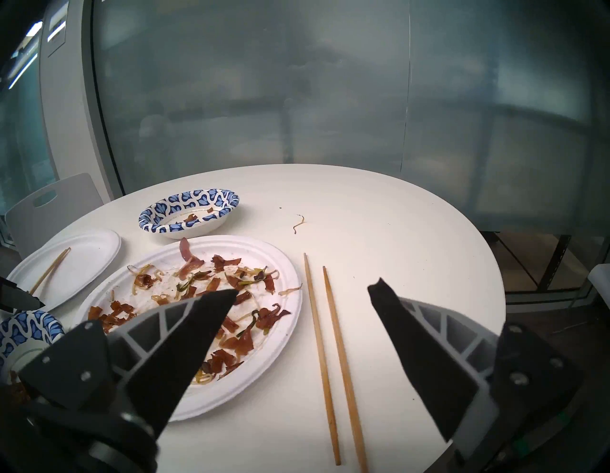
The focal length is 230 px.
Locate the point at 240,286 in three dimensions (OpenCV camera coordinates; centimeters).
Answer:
(-7.3, 6.6, 27.4)

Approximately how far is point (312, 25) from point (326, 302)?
867 millimetres

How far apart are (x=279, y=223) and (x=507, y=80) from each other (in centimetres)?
91.9

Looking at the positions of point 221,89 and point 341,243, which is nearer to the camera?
point 341,243

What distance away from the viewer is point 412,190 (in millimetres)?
532

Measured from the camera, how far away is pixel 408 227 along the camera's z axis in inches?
14.95

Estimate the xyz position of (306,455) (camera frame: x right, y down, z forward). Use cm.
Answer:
(0.3, 14.6, 12.7)

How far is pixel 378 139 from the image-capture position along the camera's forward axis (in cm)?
81.8

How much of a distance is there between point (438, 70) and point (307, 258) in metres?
0.79

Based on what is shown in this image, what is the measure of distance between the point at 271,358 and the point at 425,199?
0.45 meters

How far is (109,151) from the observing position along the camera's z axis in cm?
102.6

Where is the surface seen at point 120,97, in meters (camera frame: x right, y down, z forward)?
(-0.830, -0.607, 0.895)

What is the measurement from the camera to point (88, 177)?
2.922 ft

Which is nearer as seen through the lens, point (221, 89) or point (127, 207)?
point (127, 207)

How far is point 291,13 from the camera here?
2.180ft

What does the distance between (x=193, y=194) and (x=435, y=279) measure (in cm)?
47.3

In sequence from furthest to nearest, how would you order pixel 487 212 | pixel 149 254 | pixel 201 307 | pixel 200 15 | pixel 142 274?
1. pixel 487 212
2. pixel 200 15
3. pixel 149 254
4. pixel 142 274
5. pixel 201 307

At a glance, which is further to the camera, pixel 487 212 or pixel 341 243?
pixel 487 212

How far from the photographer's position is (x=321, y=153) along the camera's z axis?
890 millimetres

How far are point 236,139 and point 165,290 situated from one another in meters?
0.80

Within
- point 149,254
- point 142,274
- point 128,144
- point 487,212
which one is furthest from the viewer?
point 128,144

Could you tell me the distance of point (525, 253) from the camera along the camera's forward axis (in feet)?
3.76

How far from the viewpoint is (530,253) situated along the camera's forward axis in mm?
1128
